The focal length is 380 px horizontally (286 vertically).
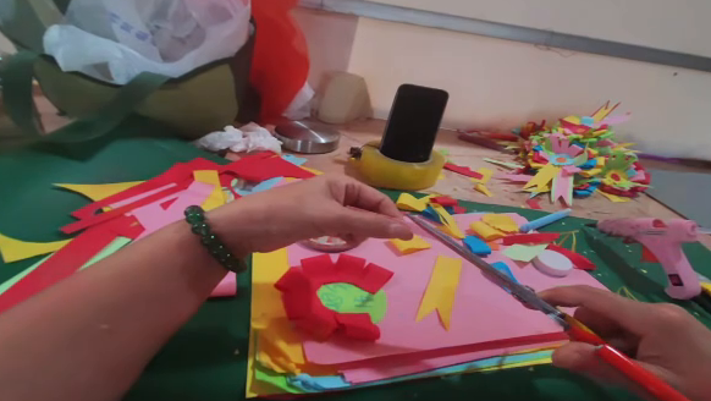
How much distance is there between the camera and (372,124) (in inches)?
29.39

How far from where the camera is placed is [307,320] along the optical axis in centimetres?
28.6

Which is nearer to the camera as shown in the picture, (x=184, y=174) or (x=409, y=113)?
(x=184, y=174)

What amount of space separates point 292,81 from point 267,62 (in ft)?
0.165

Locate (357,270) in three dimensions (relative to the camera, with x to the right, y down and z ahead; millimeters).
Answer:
(2, 83, 347)

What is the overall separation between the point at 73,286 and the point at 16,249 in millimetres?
169

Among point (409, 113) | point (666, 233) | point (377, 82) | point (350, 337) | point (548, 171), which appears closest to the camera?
point (350, 337)

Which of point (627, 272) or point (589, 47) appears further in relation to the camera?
point (589, 47)

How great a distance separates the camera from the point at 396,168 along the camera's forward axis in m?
0.526

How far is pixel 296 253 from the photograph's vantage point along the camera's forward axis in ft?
1.194

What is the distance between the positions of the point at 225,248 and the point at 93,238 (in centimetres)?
18.9

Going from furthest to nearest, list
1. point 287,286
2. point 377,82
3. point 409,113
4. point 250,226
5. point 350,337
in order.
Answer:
point 377,82 > point 409,113 > point 287,286 > point 350,337 > point 250,226

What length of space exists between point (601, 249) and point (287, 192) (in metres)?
0.415

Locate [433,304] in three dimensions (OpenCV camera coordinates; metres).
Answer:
(0.066, 0.115, 0.328)

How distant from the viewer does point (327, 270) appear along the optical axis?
343mm

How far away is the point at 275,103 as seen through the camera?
640 mm

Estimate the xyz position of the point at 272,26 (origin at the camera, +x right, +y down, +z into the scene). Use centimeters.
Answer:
(-10.4, -28.7, 45.6)

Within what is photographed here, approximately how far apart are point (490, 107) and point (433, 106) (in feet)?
0.940

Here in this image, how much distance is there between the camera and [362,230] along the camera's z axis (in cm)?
24.2

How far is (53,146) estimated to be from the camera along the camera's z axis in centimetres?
39.0

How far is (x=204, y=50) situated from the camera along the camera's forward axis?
416 mm

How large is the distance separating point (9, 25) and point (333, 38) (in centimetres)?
44.8
